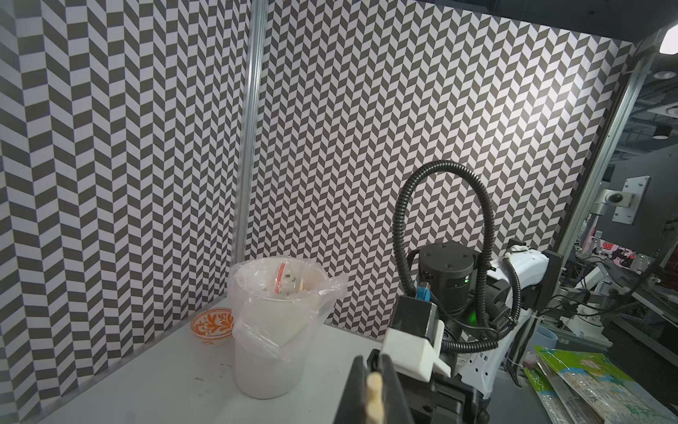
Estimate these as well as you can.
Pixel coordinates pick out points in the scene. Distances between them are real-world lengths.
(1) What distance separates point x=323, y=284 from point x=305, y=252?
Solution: The distance separating point x=323, y=284 and point x=305, y=252 is roughly 12.6 in.
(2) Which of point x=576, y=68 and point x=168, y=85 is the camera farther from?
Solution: Ranking point x=576, y=68 and point x=168, y=85 by depth, the farther comes out as point x=576, y=68.
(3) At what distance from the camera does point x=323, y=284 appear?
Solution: Along the camera's viewing axis, point x=323, y=284 is 19.1 in out.
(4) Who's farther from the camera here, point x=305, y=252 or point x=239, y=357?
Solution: Comparing point x=305, y=252 with point x=239, y=357, the object at greater depth is point x=305, y=252.
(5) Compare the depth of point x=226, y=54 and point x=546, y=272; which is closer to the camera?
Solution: Of point x=226, y=54 and point x=546, y=272, nearest the camera position is point x=546, y=272.
